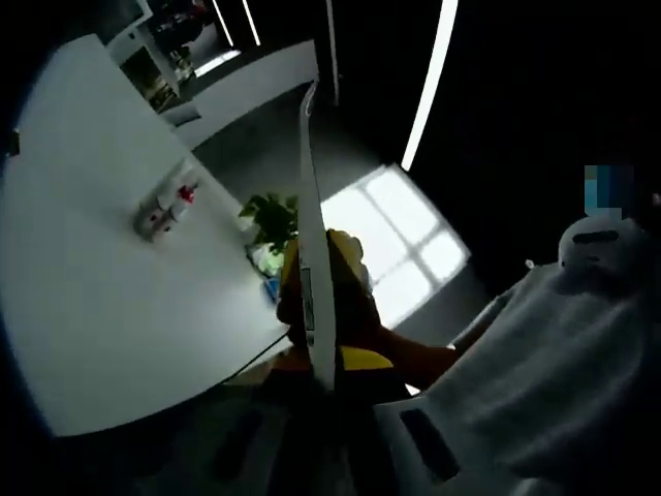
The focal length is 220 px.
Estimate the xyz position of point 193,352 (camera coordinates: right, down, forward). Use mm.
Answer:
(-247, 185, 294)

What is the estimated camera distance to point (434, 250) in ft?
8.410

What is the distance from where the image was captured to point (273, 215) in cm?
115.5

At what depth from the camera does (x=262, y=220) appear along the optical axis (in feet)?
3.728

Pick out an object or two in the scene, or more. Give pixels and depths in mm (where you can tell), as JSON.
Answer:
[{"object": "potted plant", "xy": [271, 219], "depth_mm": 1152}, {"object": "thin white sheet", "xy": [313, 248], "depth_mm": 105}, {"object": "white wall", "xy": [93, 310]}]

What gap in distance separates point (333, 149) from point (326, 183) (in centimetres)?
60.1

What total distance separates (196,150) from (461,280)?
450.1cm

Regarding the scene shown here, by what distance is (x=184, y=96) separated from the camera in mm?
1743

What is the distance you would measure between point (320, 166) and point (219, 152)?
5.566ft

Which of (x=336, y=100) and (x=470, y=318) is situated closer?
(x=470, y=318)

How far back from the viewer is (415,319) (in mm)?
2314

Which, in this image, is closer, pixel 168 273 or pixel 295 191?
pixel 168 273

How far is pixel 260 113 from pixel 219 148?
0.949 m

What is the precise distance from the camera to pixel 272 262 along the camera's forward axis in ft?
4.163

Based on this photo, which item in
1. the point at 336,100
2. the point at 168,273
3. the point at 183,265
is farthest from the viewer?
the point at 336,100

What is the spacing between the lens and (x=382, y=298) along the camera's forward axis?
2.432m

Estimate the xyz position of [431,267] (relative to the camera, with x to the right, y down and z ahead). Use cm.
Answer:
(119.4, 24.0, 250.8)

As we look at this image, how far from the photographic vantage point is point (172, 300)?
1.076 ft
